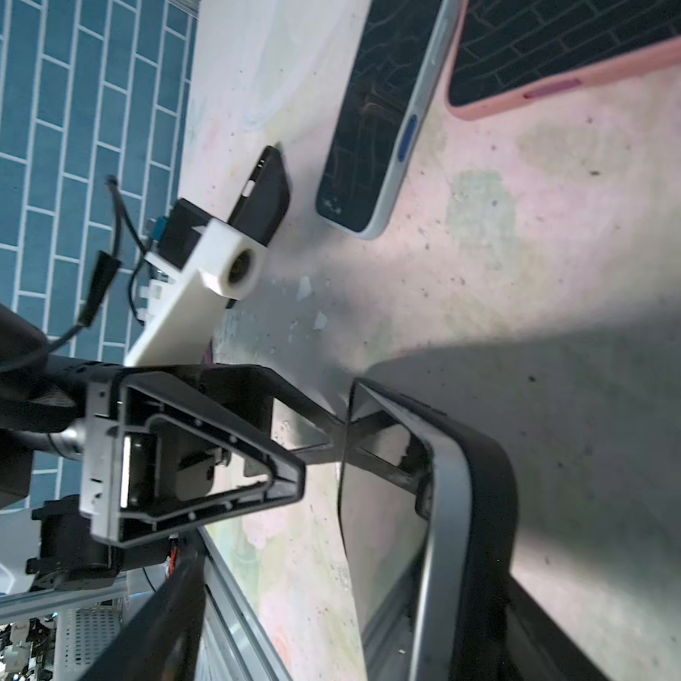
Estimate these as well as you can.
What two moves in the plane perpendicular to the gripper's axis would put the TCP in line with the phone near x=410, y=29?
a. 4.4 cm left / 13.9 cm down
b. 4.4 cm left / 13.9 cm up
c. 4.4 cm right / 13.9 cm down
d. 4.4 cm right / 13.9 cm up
d. 4.4 cm right / 13.9 cm up
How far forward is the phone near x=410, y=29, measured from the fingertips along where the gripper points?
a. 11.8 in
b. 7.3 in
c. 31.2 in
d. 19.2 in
b. 7.3 in
